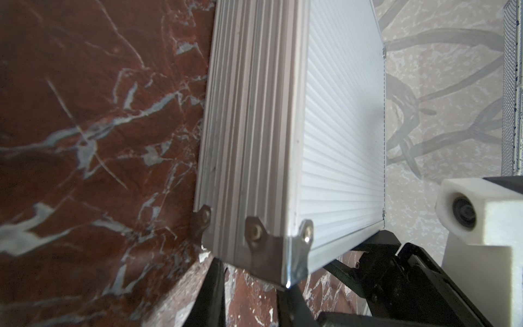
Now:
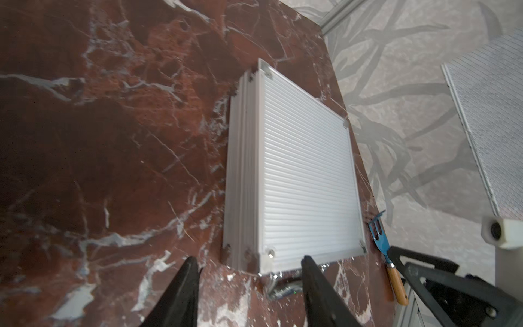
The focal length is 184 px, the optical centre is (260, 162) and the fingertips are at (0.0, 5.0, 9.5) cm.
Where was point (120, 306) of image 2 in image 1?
out of view
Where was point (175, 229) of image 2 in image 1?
[75, 157]
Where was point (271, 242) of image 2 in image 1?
[307, 213]
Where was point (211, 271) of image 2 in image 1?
[166, 247]
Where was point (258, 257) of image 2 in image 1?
[284, 247]
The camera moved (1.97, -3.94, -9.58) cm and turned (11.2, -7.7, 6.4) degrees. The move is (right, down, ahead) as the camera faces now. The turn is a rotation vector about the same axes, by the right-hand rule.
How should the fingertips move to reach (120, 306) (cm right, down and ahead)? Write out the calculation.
Same point in image 1: out of view, so can't triangulate
Depth by eye ≈ 13.6 cm
Right of the camera ≈ -10.4 cm
Down from the camera ≈ 10.0 cm
Offset = (right, down, depth) − fingertips = (-10.4, 10.0, 13.6) − (0.0, 5.0, 9.5) = (-10.4, 5.0, 4.1) cm
Is that point where the fingertips would close? no
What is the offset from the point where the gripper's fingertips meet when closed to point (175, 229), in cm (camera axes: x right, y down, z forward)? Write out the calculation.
Same point in image 1: (75, 157)
Lens distortion: small
Without the rotation = (75, 157) rotated by (-11.2, 7.7, -6.4) degrees = (118, 209)
Parallax in x = 118 − 175 = -57 px
Pixels from centre = 118 − 260 = -142 px
Depth = (focal length × move right − pixels from centre × move ahead) ÷ parallax = (184 × 1.97 − (-142) × (-9.58)) ÷ (-57) = (362.48 − 1360.36) ÷ (-57) = -997.88 ÷ (-57) = 17.5 cm
Right of the camera ≈ -8.1 cm
Down from the camera ≈ 6.0 cm
Offset = (right, down, depth) − fingertips = (-8.1, 6.0, 17.5) − (0.0, 5.0, 9.5) = (-8.1, 1.0, 8.0) cm
Is that point where the fingertips would close? no
